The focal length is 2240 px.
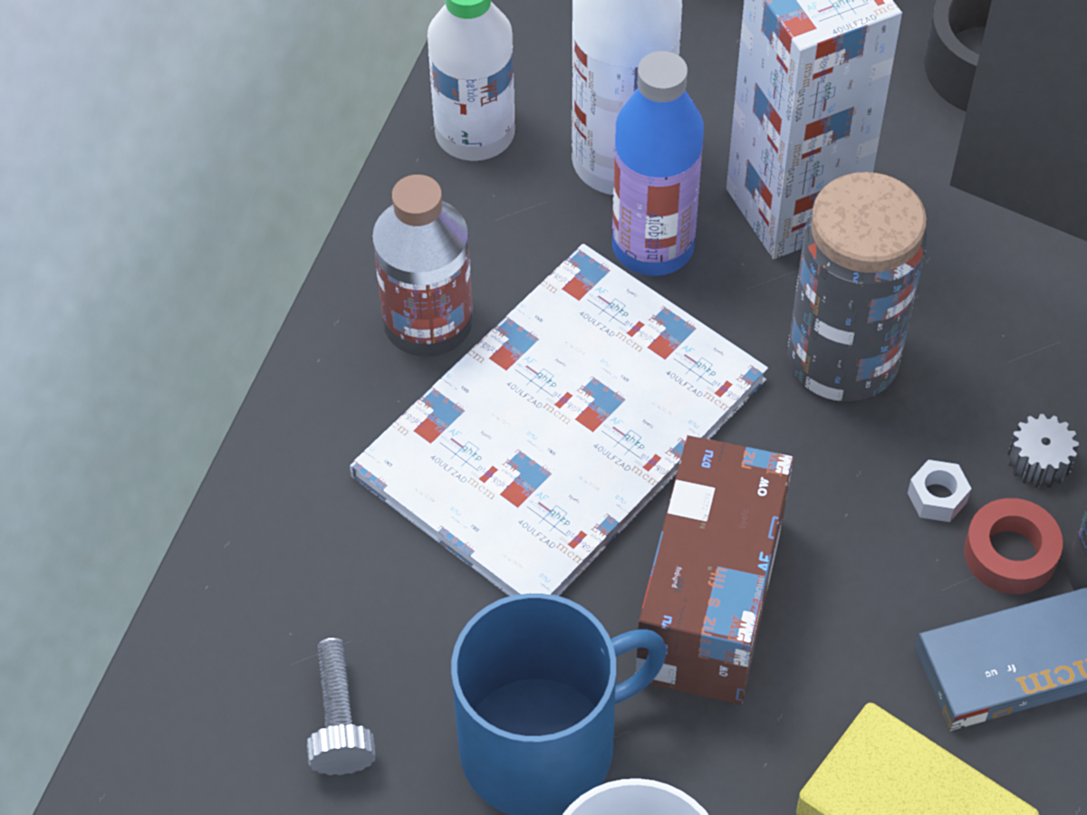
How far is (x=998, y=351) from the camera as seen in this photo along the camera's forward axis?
1.46m

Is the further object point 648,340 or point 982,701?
point 648,340

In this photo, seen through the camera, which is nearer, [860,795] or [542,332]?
[860,795]

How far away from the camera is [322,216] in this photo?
206.2cm

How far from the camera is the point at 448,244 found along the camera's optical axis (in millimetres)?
1380

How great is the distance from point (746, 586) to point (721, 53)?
0.48 meters

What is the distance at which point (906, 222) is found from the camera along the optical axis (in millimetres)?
1322

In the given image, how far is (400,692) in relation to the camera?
4.351 ft

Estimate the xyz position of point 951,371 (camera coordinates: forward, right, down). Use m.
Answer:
(1.448, 0.264, -0.023)

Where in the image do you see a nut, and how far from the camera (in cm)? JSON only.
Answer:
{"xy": [944, 478], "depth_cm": 139.4}

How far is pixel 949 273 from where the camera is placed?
1490 millimetres

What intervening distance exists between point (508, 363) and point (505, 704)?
236mm

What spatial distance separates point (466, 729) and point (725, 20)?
62.5 cm

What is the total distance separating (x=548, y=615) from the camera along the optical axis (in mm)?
1256

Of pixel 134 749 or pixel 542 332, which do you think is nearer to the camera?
pixel 134 749

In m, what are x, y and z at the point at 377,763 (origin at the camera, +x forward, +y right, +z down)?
(1.301, -0.097, 0.207)

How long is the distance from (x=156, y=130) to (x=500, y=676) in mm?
547

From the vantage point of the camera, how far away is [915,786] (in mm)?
1254
